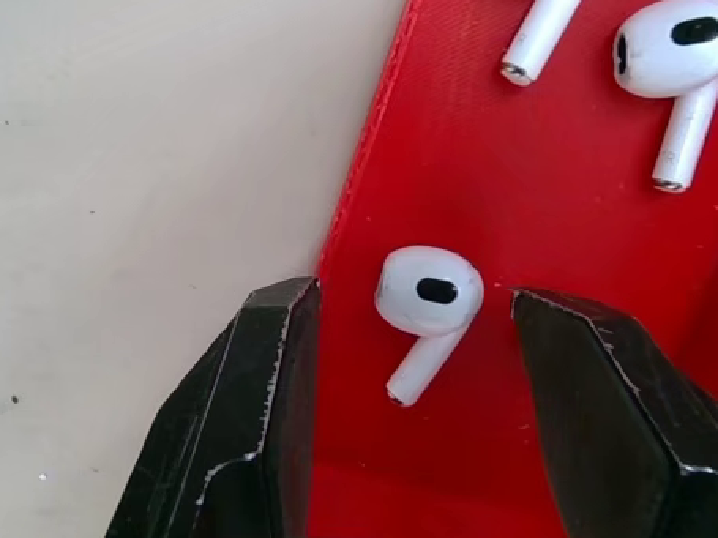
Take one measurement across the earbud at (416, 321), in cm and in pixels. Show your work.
Real size ~ 1.6 cm
Endpoints: (376, 297), (454, 344)
Apparent size = sqrt((454 - 376)**2 + (344 - 297)**2) = 91 px
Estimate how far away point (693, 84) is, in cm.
9.4
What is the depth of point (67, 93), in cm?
10.2
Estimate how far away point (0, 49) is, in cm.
10.0
